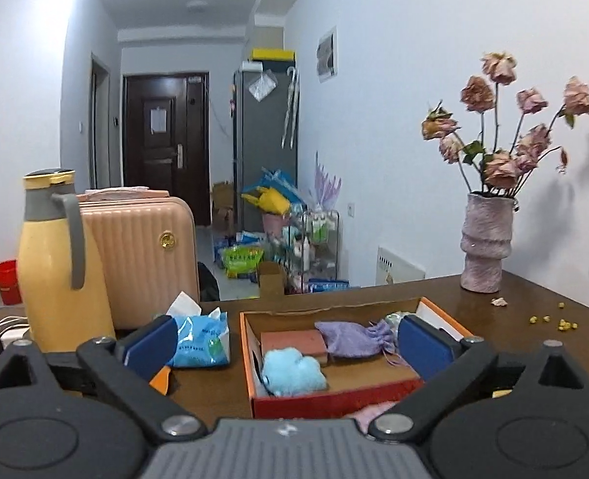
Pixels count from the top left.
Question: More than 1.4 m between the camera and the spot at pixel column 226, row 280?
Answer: Yep.

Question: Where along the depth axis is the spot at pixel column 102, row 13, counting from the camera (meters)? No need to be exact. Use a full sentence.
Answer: Looking through the camera, the spot at pixel column 102, row 13 is about 2.86 m away.

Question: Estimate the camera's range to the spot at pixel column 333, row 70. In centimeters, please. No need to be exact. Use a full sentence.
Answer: The camera sees the spot at pixel column 333, row 70 at a depth of 217 cm.

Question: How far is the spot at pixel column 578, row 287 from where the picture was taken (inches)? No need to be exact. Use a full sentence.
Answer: From the viewpoint of this photo, the spot at pixel column 578, row 287 is 28 in away.

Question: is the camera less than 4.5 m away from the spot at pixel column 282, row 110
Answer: Yep.

